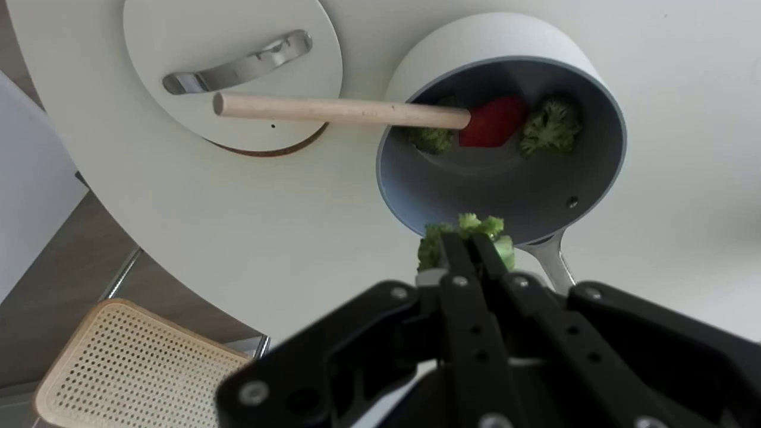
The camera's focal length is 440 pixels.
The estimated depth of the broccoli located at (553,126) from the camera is 42.8 centimetres.
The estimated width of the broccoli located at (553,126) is 4.9 centimetres.
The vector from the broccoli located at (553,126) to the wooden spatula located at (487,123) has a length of 8.2 centimetres.
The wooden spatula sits 39.2 centimetres from the camera.
